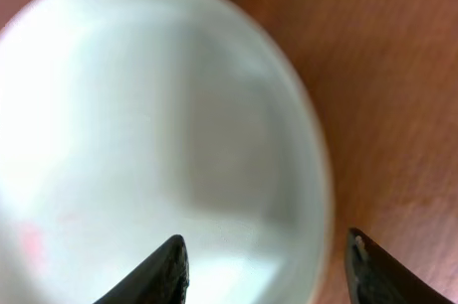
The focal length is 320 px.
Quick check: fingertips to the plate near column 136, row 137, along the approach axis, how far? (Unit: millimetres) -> Approximately 70 millimetres
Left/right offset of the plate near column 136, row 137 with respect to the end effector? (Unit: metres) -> 0.058 metres to the left
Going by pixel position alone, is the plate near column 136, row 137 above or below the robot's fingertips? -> Above
